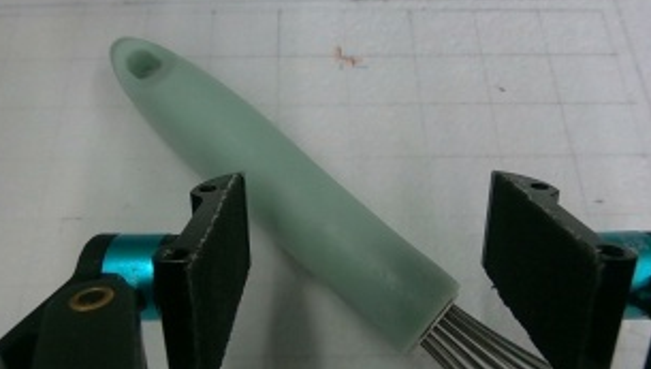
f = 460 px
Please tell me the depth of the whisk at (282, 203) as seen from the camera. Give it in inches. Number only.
5
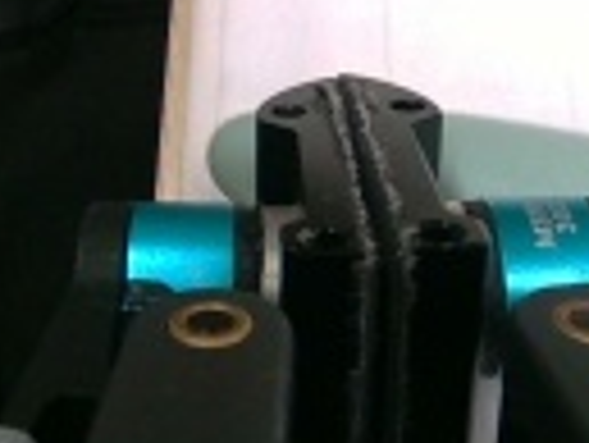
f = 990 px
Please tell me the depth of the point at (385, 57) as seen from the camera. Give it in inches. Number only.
5
